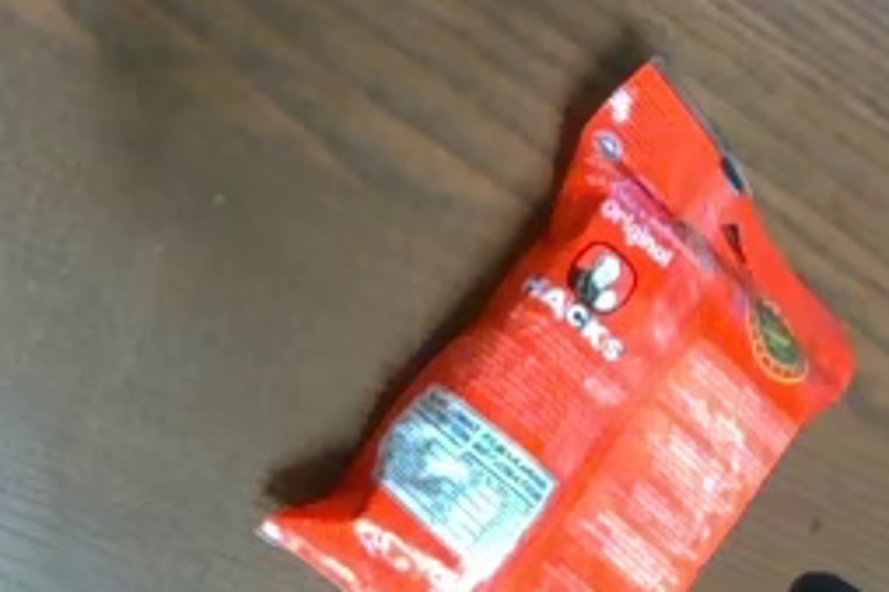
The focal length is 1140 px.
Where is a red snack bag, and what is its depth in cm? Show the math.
Position in the image: (558, 474)
Endpoints: (473, 327), (726, 531)
Size in the image = sqrt((726 - 473)**2 + (531 - 327)**2) = 325 px
Actual size ~ 9.1 cm
Distance from the camera = focal length * actual size / size in the image = 1140 * 9.1 / 325 = 31.9 cm
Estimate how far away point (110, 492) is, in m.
0.298
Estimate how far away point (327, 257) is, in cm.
31.4
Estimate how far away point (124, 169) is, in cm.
30.0
